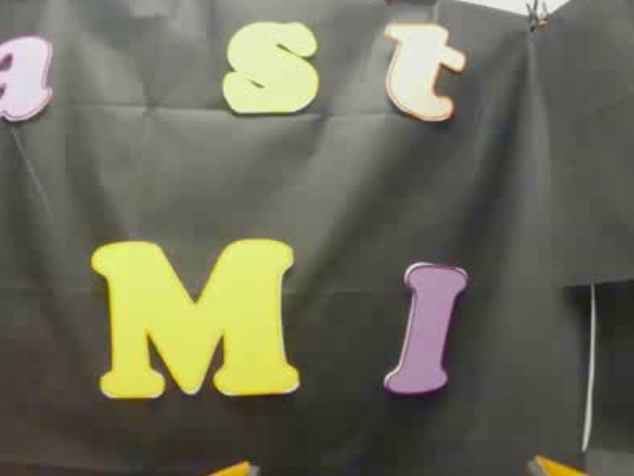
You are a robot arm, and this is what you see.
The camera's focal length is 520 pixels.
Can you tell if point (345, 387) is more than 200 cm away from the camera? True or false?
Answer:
false
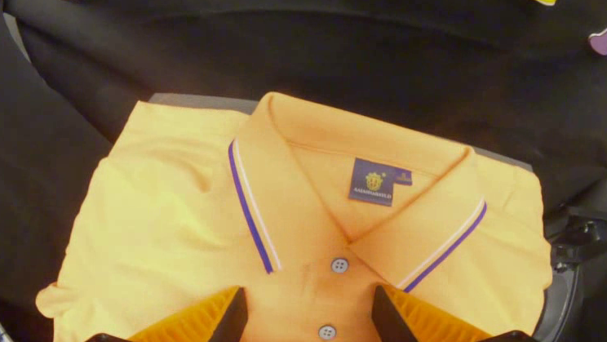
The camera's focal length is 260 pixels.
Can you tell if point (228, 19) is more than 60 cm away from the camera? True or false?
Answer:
false
